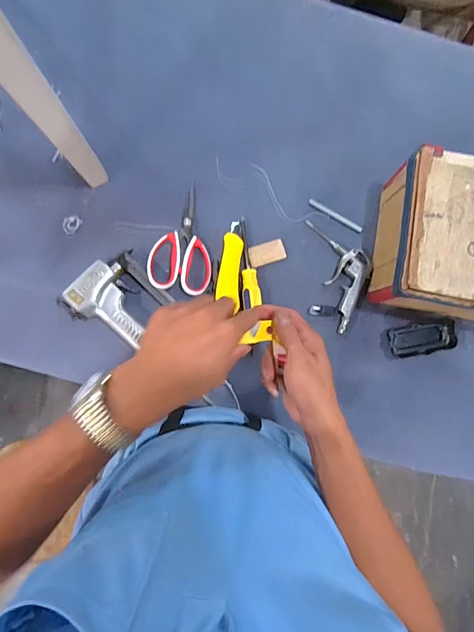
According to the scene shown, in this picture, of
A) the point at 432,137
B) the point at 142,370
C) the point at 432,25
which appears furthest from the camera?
the point at 432,25

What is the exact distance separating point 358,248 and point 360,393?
24.4 cm

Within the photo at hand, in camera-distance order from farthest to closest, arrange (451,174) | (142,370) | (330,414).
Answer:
(451,174)
(330,414)
(142,370)

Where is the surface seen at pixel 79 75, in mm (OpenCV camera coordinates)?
(-269, -412, 626)

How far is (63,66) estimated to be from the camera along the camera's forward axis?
2.032 ft

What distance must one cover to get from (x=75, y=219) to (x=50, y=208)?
1.74 inches

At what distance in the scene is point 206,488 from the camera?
0.317 meters

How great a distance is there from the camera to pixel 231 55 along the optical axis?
707mm

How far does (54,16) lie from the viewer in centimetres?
64.1

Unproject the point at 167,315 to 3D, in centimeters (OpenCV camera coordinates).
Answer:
(-6.2, -0.1, 32.7)

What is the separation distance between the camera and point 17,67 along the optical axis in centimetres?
36.2

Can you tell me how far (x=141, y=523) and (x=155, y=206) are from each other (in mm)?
492

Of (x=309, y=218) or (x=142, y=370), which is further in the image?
(x=309, y=218)

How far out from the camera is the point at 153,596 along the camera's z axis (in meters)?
0.210

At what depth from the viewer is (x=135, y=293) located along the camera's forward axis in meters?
0.596

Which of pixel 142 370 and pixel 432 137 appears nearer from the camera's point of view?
pixel 142 370

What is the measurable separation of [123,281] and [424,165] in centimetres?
47.7

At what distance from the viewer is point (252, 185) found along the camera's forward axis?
0.631m

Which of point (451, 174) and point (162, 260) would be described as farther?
point (162, 260)

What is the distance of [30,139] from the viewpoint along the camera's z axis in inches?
23.73

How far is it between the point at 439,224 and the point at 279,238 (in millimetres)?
240

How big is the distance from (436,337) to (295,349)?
1.168 feet

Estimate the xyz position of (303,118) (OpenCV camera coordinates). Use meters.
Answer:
(0.122, -0.360, 0.657)
